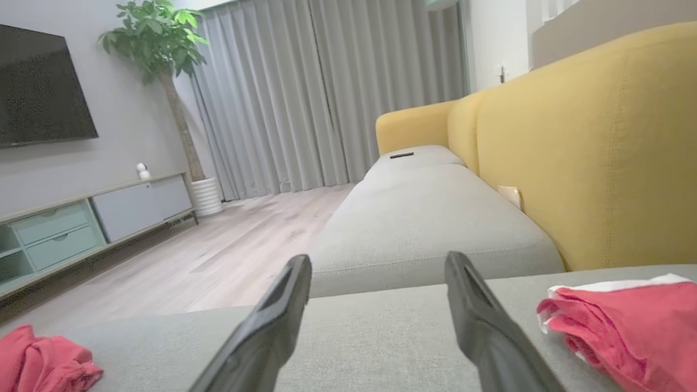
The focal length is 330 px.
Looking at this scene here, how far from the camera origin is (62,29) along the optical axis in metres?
2.68

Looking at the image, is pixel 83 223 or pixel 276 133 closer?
pixel 83 223

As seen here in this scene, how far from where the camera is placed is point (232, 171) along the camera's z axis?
4215 mm

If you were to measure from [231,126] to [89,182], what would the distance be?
172.5cm

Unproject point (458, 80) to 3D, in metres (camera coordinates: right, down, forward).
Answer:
(1.147, -1.200, 3.559)

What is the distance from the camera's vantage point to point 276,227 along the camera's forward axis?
251.3 cm

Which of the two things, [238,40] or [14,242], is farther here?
[238,40]

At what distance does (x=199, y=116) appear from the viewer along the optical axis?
4106 mm

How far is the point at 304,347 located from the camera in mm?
347

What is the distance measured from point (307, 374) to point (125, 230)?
2603 millimetres

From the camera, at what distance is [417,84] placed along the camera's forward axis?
3.64 m

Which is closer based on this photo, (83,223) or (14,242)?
(14,242)

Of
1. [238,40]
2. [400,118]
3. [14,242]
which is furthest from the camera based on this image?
[238,40]

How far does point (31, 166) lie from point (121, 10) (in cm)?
177.3

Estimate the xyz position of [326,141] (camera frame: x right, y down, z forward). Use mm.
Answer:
(-243, -616, 3933)

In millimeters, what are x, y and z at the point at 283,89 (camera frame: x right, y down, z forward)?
(-709, -1166, 3908)

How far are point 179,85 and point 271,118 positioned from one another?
0.98 meters

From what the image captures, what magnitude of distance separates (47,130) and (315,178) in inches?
92.79

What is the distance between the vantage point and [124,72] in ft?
10.44

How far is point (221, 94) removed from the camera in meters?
4.05

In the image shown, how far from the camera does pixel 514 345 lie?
0.07 m

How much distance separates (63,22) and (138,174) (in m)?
1.21

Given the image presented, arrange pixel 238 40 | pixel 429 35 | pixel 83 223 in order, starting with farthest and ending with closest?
pixel 238 40 > pixel 429 35 > pixel 83 223
